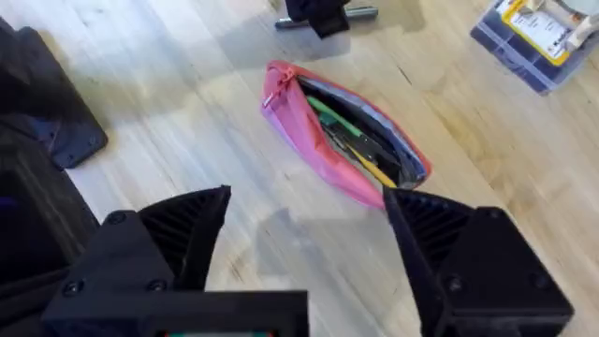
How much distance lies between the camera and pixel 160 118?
1.537 ft

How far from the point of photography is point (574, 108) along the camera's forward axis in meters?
0.46

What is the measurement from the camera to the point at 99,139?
45.8 centimetres

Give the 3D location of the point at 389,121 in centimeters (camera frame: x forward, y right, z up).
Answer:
(37.1, 9.3, 4.6)

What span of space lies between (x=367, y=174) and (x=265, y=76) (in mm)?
194

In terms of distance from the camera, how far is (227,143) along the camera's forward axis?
46.4 cm

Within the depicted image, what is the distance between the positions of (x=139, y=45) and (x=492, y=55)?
1.600 ft

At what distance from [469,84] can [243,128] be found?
31.2 centimetres

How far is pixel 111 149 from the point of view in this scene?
1.529ft

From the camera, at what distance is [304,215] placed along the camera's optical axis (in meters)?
0.45

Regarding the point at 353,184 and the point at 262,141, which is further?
the point at 262,141

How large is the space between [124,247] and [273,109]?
311mm

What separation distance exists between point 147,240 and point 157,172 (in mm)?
362

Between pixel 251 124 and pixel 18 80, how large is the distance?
0.27m

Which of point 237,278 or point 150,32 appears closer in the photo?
point 237,278

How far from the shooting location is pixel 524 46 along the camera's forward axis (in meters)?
0.43

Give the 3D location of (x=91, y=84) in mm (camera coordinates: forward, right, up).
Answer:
(474, -295, 110)

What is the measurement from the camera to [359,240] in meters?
0.45

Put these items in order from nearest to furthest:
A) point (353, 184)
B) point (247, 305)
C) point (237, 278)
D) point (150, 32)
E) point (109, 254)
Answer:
point (247, 305) < point (109, 254) < point (353, 184) < point (237, 278) < point (150, 32)

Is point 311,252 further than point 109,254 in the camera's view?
Yes

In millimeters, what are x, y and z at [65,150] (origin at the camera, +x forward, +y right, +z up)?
(456, -318, 18)

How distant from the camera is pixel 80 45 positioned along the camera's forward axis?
0.48 meters

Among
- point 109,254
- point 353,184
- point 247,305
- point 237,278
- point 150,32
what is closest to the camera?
point 247,305
